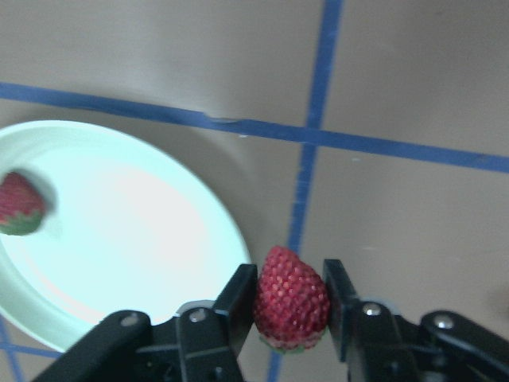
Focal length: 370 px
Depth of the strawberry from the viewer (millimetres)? About 131 mm
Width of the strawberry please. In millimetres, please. About 27 mm
